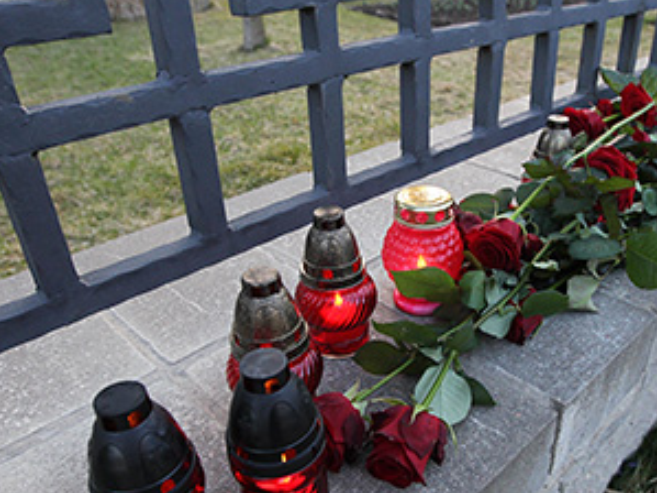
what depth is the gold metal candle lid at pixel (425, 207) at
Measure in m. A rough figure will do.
0.80 m
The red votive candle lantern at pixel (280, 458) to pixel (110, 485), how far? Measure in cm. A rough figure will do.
12 cm
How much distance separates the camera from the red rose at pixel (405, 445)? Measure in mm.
630 mm
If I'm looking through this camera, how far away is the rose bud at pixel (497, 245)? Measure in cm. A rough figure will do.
81 cm
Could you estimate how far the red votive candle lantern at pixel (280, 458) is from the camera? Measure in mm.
538 mm
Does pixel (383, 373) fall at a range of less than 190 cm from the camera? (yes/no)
yes
